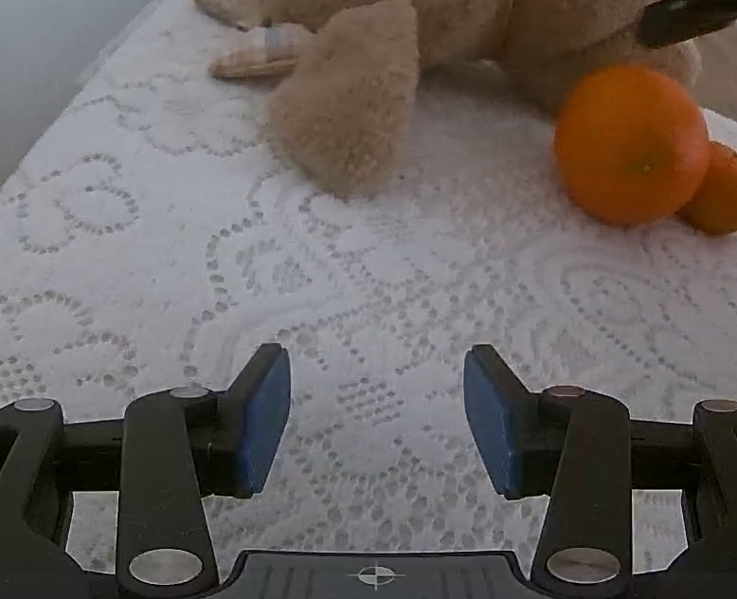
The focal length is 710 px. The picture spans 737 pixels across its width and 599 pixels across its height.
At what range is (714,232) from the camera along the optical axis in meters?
0.317

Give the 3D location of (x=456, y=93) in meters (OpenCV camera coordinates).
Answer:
(0.044, -0.103, 0.345)

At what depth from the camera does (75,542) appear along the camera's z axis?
13.4 cm

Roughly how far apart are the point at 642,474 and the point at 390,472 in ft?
0.294

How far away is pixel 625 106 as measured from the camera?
26.4cm

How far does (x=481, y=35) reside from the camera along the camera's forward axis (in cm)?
30.3

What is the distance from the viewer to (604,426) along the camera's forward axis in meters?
0.093

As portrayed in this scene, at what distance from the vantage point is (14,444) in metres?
0.084

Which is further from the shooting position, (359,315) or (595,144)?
(595,144)

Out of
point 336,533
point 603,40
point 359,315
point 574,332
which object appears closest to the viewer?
point 336,533

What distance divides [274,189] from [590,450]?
0.588 ft

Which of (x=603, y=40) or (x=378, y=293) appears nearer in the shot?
(x=378, y=293)

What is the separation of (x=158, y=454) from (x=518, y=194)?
232mm

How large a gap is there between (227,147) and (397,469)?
0.453ft

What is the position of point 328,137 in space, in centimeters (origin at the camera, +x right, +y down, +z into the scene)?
(-1.4, -5.7, 24.7)

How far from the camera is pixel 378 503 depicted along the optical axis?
16.9 centimetres

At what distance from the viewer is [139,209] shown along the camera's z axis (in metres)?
0.216
